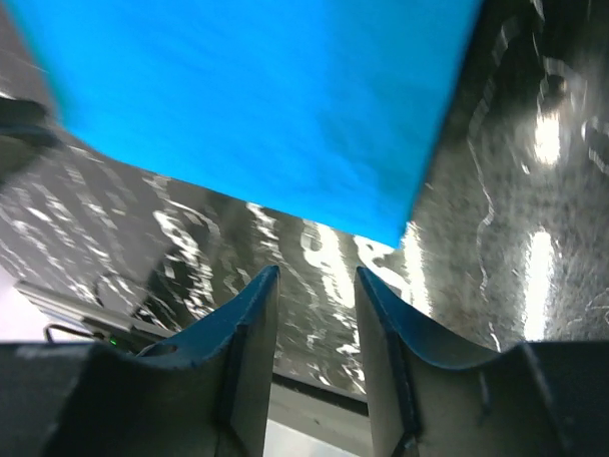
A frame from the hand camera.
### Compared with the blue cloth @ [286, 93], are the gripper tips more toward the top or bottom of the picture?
Bottom.

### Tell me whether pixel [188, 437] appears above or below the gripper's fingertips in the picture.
Below.

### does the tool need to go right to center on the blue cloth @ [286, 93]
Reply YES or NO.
NO.

